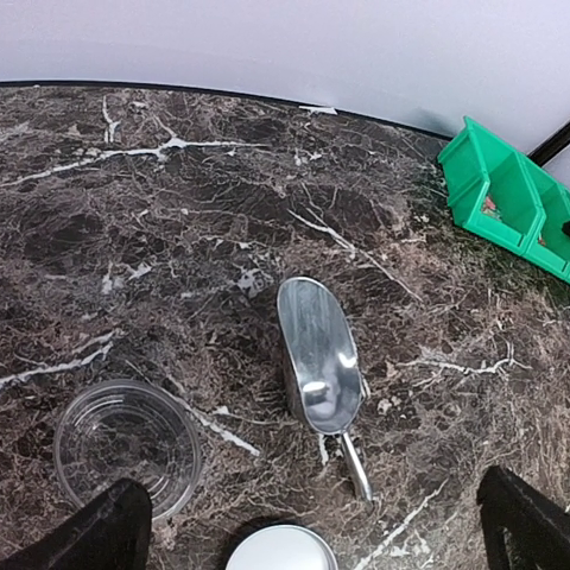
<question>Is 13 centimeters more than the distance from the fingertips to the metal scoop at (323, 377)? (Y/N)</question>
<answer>N</answer>
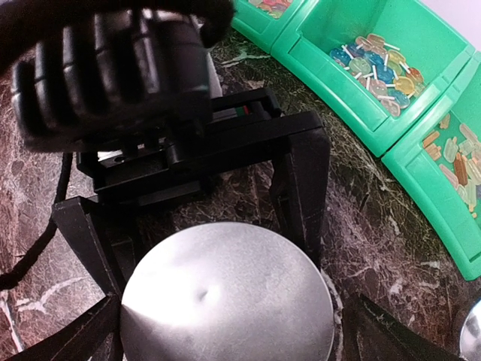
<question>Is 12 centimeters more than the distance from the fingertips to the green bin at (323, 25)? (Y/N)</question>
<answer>N</answer>
